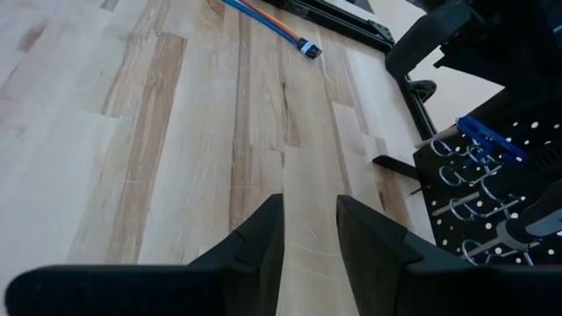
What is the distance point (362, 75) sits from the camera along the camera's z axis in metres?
0.53

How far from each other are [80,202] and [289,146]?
21.4 cm

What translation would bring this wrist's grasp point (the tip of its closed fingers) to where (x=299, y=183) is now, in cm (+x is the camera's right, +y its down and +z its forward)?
(0.6, 0.7, 21.1)

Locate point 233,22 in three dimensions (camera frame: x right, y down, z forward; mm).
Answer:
(-81, -217, 445)

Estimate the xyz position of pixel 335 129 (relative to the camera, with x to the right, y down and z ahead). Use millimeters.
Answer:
(71, -44, 404)

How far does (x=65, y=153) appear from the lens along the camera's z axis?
23.1cm

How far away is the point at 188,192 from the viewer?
0.26m

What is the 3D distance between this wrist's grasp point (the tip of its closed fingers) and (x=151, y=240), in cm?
16.8

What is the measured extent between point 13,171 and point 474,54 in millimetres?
356

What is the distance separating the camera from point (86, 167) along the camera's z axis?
0.23 m

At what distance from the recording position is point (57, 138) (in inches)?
9.25

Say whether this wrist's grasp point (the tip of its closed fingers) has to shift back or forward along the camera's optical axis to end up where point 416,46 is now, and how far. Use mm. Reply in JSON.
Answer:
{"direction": "forward", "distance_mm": 79}

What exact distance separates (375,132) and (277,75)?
0.17 metres

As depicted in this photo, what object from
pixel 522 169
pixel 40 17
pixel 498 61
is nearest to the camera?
pixel 498 61

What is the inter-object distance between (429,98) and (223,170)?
510mm

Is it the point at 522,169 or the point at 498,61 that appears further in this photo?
the point at 522,169

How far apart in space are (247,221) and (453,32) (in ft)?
0.58

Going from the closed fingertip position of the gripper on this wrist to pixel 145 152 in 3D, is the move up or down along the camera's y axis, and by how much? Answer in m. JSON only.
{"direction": "up", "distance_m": 0.026}

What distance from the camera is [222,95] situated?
346mm

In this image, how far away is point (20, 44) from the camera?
0.27 metres

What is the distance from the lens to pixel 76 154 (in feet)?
0.77

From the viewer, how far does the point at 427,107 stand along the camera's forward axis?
1.894ft

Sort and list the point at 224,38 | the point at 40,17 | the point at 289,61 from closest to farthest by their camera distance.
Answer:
the point at 40,17
the point at 224,38
the point at 289,61

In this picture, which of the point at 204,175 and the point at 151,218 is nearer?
the point at 151,218

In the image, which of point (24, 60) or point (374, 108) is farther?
point (374, 108)

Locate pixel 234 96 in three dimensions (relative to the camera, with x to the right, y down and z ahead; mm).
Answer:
(-62, -80, 354)

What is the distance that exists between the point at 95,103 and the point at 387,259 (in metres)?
0.30
